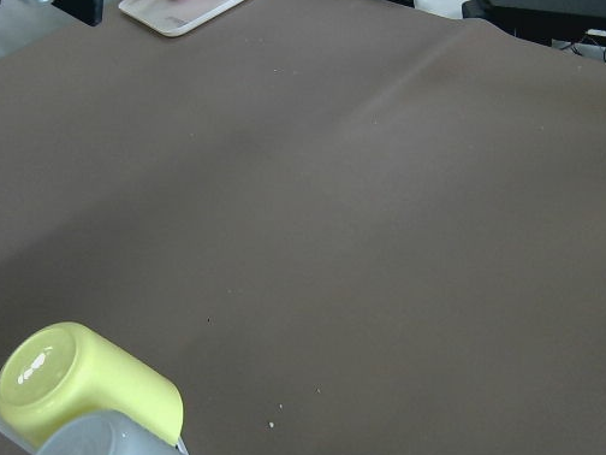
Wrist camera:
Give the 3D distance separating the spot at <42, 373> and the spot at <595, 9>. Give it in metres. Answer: approx. 0.60m
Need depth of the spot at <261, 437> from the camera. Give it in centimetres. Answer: approx. 39cm
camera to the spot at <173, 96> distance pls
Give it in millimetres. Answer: approx. 743mm
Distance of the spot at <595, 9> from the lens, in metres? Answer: approx. 0.57m
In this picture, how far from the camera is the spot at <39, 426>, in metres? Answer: approx. 0.28m
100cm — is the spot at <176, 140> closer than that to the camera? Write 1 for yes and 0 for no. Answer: 1
